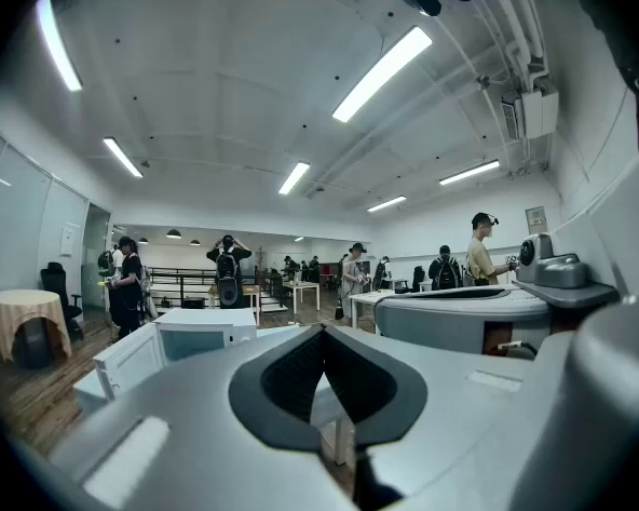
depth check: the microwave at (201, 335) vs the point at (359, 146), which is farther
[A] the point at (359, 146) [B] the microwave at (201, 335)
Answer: A
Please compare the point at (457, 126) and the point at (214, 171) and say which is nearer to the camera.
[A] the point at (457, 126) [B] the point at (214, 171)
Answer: A
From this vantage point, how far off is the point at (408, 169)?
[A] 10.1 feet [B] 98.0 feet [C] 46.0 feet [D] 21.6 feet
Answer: A
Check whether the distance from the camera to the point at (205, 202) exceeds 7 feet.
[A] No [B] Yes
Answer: B
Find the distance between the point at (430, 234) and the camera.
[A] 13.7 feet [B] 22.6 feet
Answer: A
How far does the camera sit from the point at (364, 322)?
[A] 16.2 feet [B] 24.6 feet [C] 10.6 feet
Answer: C
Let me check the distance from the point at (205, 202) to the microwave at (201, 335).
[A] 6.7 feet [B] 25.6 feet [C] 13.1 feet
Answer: C
